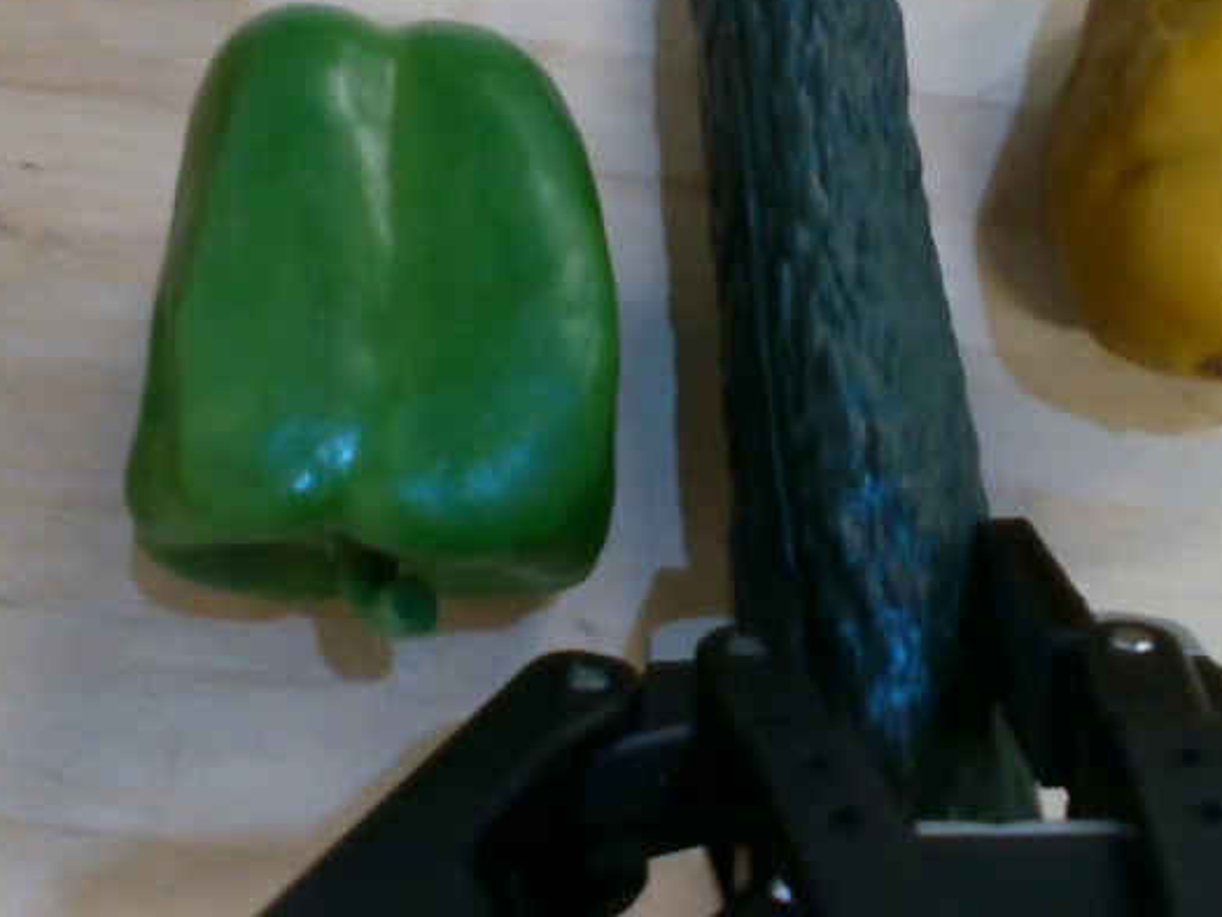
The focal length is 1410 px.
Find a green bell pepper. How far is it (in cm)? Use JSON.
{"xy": [376, 425], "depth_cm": 17.5}
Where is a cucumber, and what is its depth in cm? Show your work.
Location: (859, 498)
Opposite edges: (724, 328), (943, 296)
Span in the image = sqrt((943 - 724)^2 + (328 - 296)^2) = 221 px
Real span: about 2.9 cm
Depth = focal length * real span / span in the image = 1410 * 2.9 / 221 = 18.5 cm
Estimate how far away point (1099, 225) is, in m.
0.219
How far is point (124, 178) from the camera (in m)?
0.245
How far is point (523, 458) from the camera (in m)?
0.179
